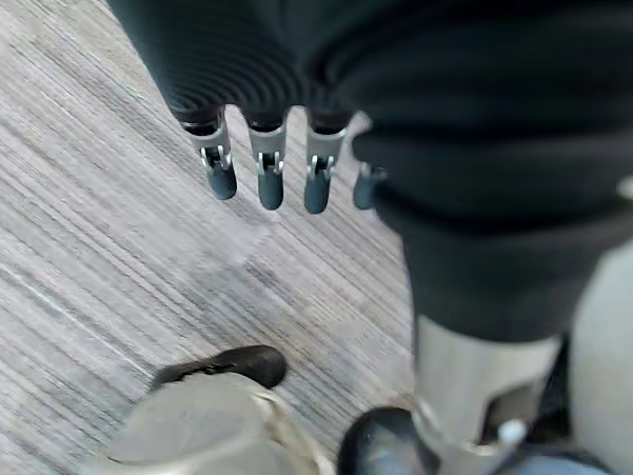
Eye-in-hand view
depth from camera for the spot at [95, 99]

453mm.

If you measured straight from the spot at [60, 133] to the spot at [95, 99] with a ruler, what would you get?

63mm.

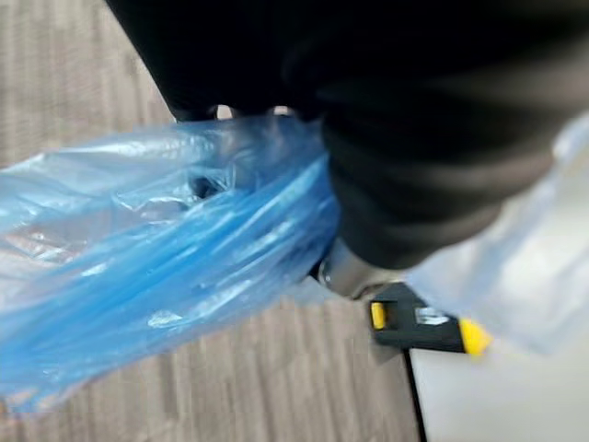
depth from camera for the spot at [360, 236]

81mm.

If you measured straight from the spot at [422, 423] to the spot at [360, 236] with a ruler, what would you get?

1861mm.

